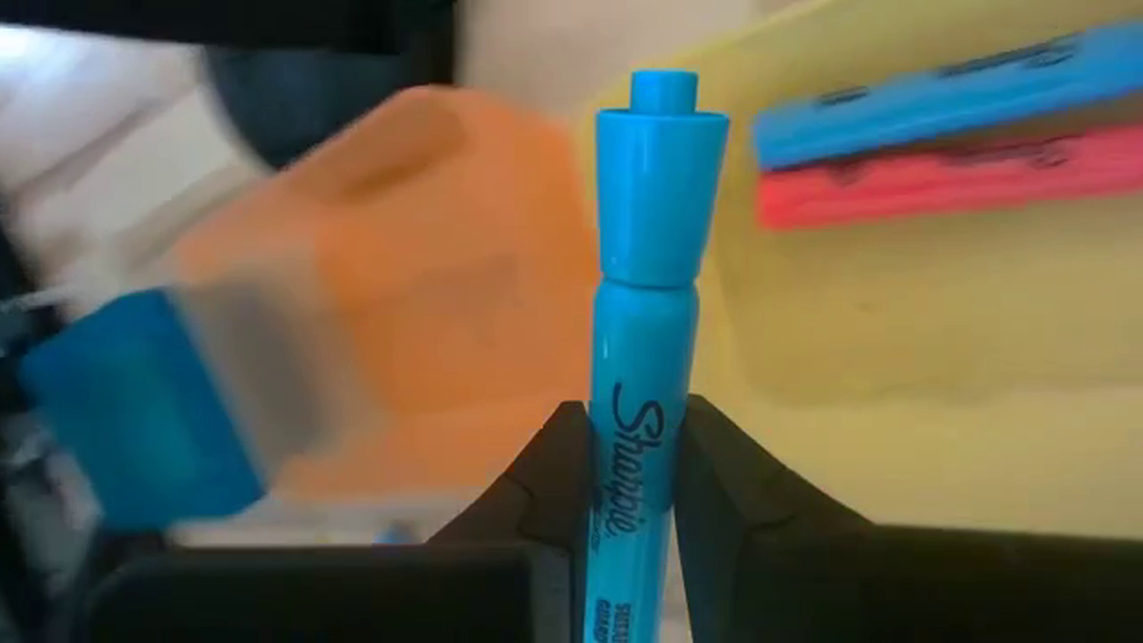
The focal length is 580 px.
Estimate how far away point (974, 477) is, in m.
0.19
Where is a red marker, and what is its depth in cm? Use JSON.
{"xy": [1018, 172], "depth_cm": 14.7}
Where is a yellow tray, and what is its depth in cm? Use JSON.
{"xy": [922, 342], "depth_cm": 18.7}
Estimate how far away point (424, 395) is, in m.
0.30
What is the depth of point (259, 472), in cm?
29.4
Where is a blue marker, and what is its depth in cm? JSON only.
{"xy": [1058, 74], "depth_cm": 13.8}
